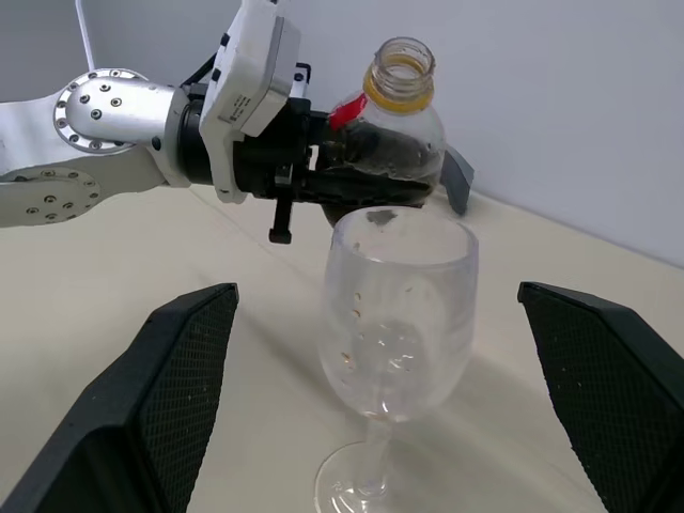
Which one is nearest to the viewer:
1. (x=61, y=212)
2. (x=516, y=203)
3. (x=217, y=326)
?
(x=217, y=326)

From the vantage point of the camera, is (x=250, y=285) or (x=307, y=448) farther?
(x=250, y=285)

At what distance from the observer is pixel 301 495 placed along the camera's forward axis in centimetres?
26.0

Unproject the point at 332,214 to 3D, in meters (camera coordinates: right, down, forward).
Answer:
(-0.001, -0.026, 0.254)

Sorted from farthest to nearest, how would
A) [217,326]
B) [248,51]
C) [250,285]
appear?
[250,285] → [248,51] → [217,326]

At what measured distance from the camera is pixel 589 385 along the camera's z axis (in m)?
0.075

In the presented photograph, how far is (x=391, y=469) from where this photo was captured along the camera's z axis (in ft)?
0.913

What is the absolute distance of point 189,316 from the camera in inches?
2.95

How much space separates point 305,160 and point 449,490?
0.744ft

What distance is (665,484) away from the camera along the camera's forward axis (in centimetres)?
6.0

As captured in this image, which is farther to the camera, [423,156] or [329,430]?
[329,430]

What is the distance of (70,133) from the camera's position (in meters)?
0.226

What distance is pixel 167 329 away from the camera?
2.82 inches

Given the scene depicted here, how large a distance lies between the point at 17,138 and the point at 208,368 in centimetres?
22.0

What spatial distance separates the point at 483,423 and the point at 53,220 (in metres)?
0.327

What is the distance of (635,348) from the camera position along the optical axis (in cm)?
6.6

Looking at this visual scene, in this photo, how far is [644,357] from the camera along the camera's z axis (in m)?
0.064

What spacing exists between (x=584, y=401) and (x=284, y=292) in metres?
0.365

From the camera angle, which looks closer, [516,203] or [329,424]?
[329,424]

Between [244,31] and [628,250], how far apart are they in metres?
0.577

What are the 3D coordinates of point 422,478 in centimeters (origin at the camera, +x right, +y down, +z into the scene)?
(5.9, 14.7, 27.4)

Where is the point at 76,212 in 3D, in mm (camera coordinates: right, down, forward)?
(-160, -28, 258)
